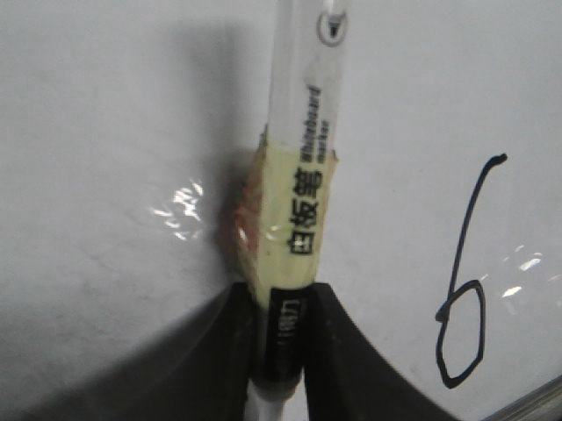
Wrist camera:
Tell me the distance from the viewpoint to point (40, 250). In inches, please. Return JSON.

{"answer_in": 3.8}

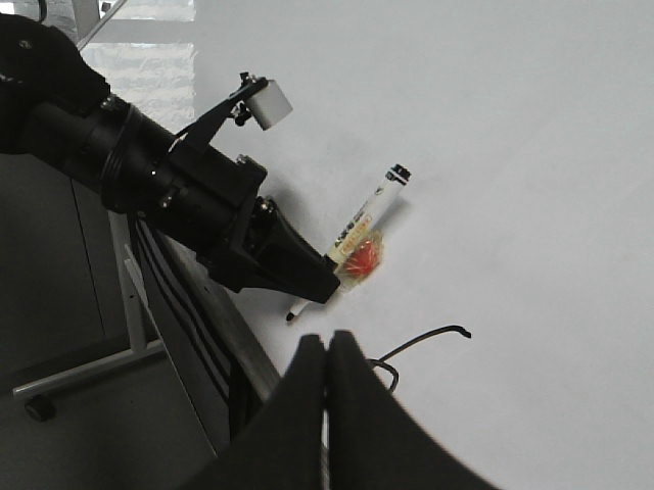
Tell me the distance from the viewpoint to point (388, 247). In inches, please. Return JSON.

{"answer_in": 14.4}

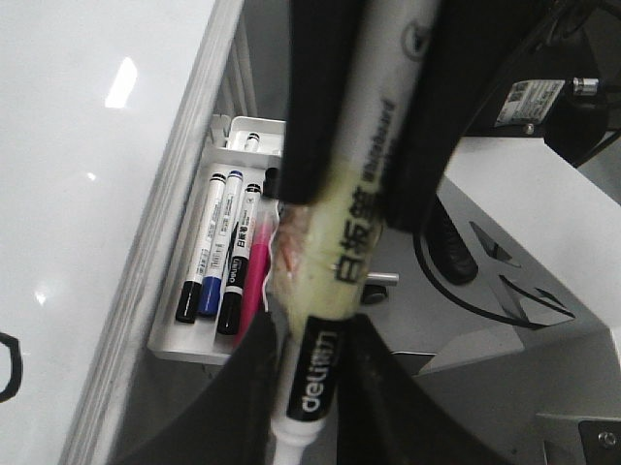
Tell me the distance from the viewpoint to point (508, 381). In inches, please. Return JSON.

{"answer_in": 20.9}

